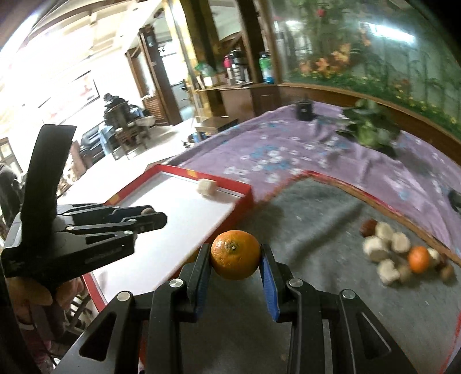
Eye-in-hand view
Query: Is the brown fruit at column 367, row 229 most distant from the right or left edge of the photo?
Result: left
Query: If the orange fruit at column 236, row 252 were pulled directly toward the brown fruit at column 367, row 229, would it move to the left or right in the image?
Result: right
